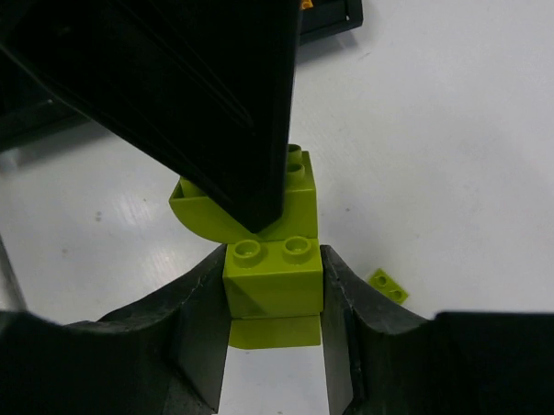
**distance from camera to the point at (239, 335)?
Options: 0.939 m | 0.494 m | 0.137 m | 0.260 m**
0.137 m

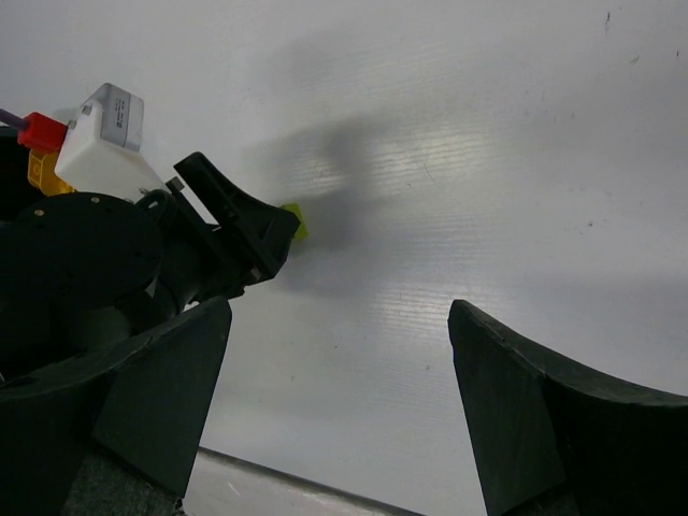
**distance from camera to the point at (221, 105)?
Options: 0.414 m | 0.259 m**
0.414 m

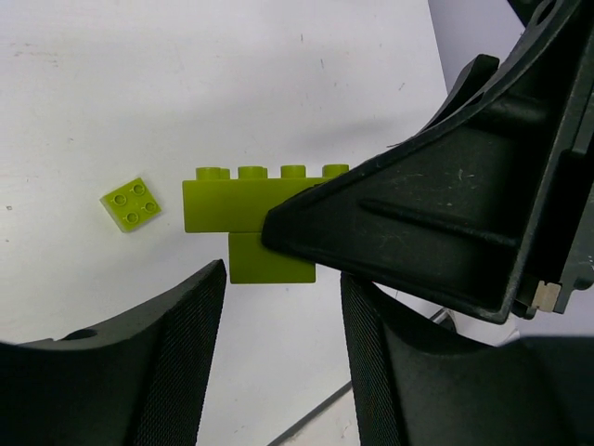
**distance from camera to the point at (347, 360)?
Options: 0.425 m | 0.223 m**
0.425 m

